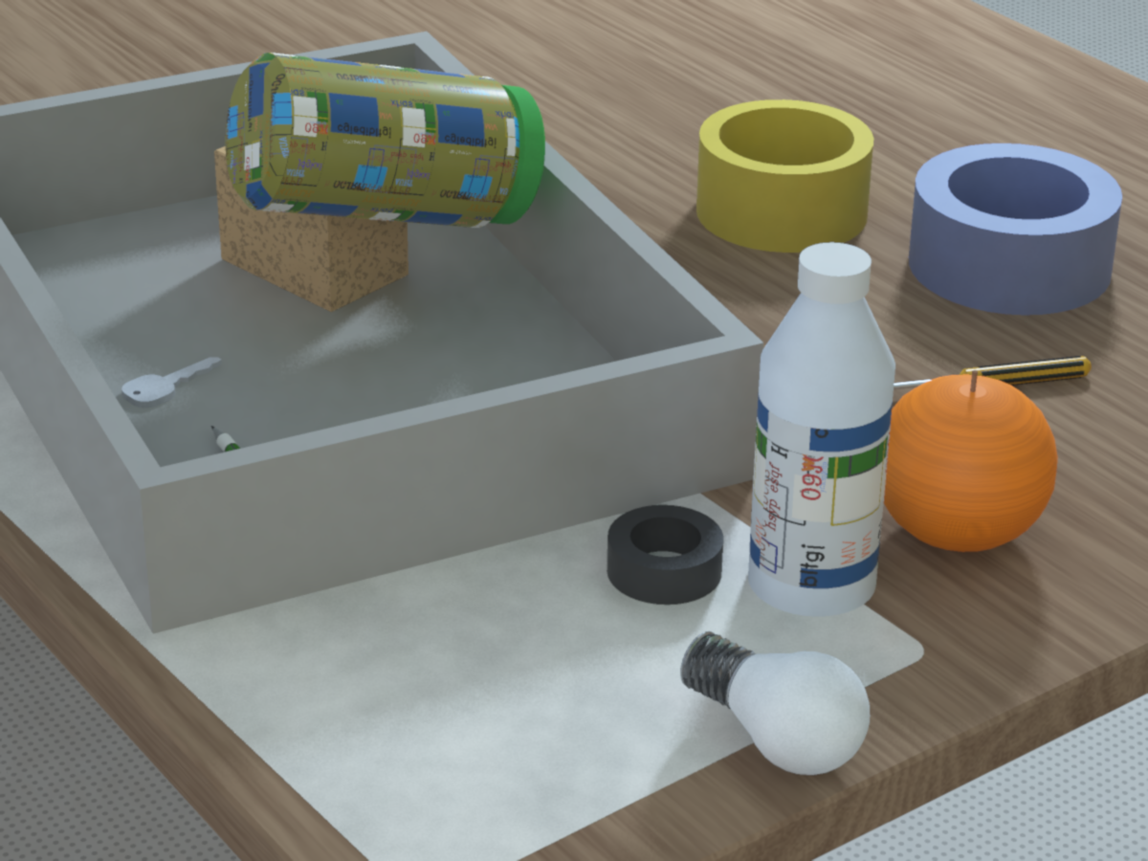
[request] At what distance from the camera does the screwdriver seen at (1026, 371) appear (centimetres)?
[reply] ~132 cm
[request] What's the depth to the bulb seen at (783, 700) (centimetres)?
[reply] ~103 cm
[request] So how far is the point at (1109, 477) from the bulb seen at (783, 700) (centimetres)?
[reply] ~29 cm
